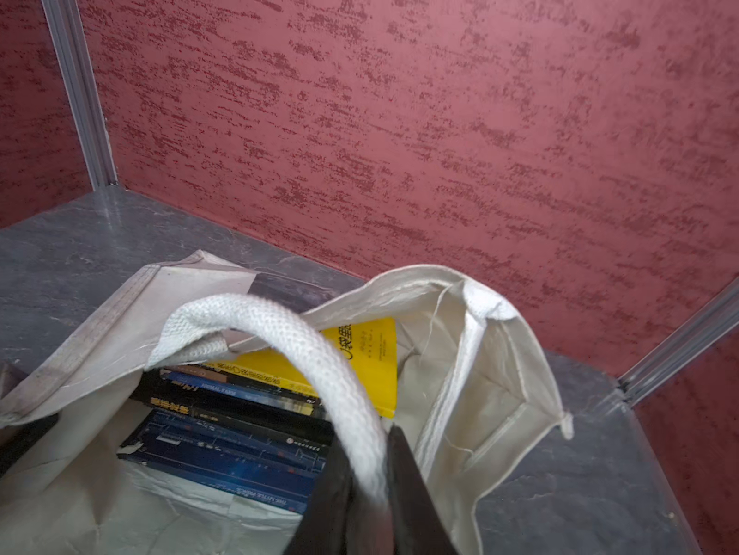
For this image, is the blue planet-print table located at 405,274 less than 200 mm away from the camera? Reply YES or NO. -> Not in view.
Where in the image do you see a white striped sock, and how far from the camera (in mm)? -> White striped sock not found.
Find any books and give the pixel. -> 233,456
